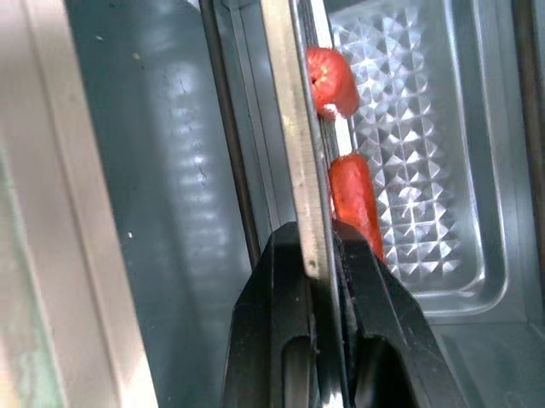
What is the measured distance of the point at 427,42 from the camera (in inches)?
10.34

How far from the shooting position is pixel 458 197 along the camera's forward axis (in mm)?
271

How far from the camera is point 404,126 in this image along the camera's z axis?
277mm

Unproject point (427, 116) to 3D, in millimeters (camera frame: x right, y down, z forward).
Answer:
(129, -71, 271)

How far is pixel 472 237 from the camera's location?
272mm

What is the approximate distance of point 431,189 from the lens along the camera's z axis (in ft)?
0.909

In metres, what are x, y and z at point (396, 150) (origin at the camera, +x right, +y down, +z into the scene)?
(0.108, -0.044, 0.281)

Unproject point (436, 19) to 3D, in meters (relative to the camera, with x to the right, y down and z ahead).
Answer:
(0.130, -0.143, 0.257)

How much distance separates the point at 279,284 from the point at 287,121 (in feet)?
0.103

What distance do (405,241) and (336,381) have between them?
249 mm

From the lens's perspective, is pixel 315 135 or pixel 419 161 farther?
pixel 419 161

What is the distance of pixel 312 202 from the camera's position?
0.063m

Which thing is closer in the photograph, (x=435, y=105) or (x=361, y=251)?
(x=361, y=251)

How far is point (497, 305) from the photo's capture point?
265mm

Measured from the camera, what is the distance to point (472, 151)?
262mm

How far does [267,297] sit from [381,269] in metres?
0.024

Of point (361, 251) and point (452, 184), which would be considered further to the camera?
point (452, 184)

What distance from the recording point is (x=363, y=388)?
0.199 ft

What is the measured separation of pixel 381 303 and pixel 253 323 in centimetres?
2.3

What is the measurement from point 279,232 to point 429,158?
0.238 meters

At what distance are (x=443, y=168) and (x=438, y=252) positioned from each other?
0.070 m
